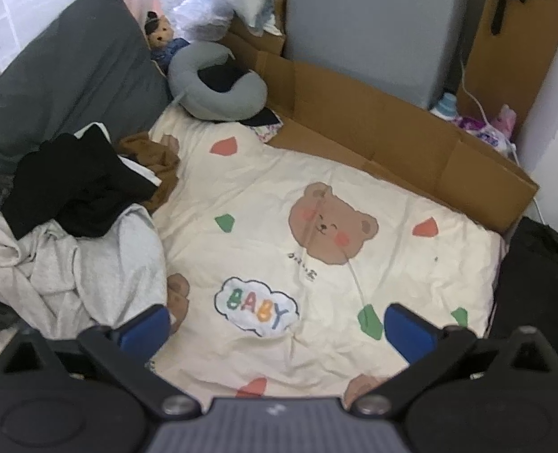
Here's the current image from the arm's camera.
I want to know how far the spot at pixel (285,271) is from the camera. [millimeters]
679
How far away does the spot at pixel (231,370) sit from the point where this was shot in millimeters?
550
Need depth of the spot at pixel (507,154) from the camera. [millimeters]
665
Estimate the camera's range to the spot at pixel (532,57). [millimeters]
626
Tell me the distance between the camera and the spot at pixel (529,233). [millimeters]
647
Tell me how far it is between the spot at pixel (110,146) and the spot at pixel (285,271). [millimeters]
463
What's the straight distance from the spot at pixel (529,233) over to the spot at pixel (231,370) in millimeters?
748
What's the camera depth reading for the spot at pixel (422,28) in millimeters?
632
